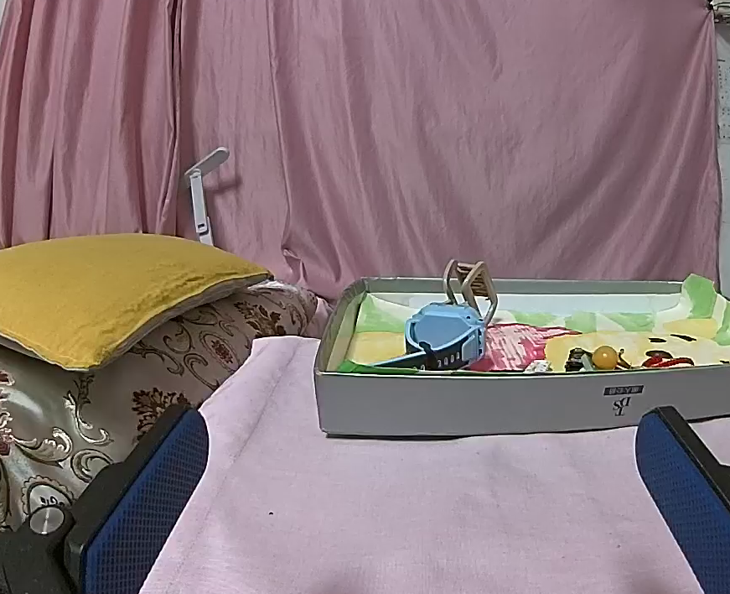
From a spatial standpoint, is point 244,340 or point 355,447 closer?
point 355,447

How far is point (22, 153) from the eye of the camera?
1.503 m

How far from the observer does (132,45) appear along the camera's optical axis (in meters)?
1.336

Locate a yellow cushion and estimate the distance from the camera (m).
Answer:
(78,296), 0.520 m

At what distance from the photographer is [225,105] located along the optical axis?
4.653 feet

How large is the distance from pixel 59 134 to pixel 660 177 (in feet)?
6.266

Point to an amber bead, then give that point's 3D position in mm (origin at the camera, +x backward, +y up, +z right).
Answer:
[606,355], at (-307, -40, 155)

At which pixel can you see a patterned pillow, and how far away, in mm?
(12, 417), 434 mm

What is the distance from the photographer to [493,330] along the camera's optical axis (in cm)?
43.2

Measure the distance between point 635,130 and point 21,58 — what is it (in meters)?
2.060

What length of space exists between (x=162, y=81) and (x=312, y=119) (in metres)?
0.484

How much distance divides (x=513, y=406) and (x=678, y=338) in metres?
0.234

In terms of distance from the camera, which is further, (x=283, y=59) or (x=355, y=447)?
(x=283, y=59)

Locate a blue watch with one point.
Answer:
[444, 340]

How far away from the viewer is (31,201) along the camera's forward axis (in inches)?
61.56

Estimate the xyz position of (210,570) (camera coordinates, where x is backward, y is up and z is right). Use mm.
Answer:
(-170, -103, -60)

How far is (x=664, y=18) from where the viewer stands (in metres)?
1.128

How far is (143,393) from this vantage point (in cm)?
57.5

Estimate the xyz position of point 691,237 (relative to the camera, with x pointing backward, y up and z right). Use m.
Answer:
(-1.292, 0.164, 0.957)

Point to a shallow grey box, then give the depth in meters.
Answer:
(566, 395), 0.252 meters

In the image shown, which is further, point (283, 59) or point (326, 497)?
point (283, 59)

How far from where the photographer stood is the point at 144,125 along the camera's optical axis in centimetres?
144.1

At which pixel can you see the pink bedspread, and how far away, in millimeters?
[432,519], 203 millimeters
